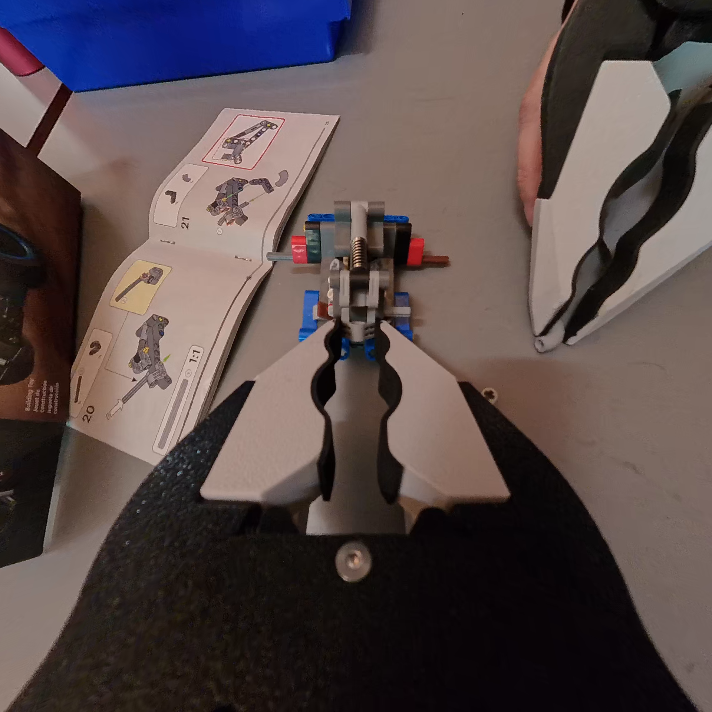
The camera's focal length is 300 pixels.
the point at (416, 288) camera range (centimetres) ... 17.6
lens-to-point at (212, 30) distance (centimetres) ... 23.4
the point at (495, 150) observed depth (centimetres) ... 19.6
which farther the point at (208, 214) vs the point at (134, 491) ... point at (208, 214)
